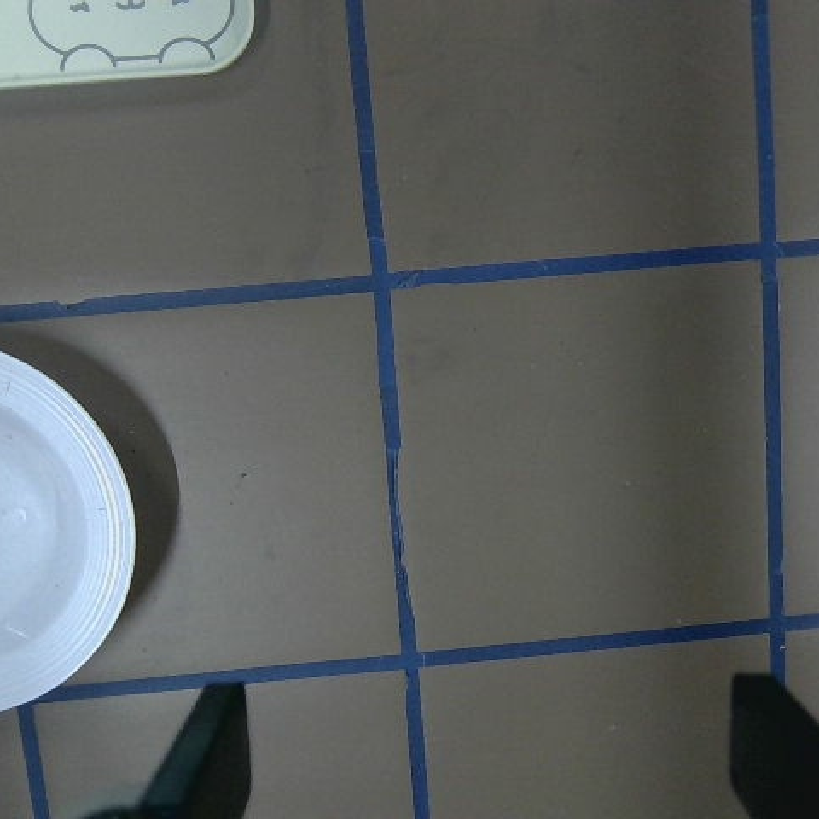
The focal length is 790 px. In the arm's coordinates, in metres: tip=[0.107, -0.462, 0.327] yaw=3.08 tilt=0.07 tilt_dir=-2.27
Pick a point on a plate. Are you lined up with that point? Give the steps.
Plate: at (5, 536)
Going straight down, the gripper lands at: (425, 472)
Gap right in the picture ≈ -0.255 m
Gap up in the picture ≈ -0.032 m
Picture right, in the arm's axes = (cos(yaw), sin(yaw)) = (cos(3.08), sin(3.08)) = (-0.998, 0.062)
Picture up, in the arm's axes = (-sin(yaw), cos(yaw)) = (-0.062, -0.998)
Move = gap right * picture right + gap up * picture up = -0.255 * (-0.998, 0.062) + (-0.032) * (-0.062, -0.998) = (0.256, 0.016) m
Target = tip + move = (0.107, -0.462) + (0.256, 0.016) = (0.363, -0.446) m
Length of the move = sqrt(0.256^2 + 0.016^2) = 0.256 m
Lined up (within 0.02 m)? 0.256 >= 0.02, so no
